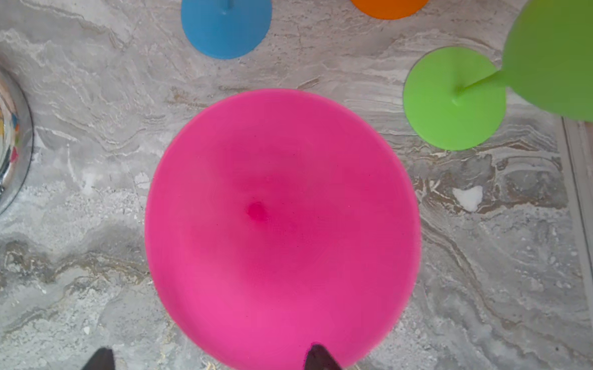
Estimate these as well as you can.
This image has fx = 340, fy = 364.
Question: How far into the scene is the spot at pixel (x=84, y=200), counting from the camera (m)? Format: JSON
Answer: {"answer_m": 0.243}

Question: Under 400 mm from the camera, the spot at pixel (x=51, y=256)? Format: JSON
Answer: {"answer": true}

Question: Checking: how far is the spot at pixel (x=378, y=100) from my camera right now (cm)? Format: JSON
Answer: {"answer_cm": 28.7}

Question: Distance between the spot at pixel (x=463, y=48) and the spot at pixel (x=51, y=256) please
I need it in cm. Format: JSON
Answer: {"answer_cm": 36.3}

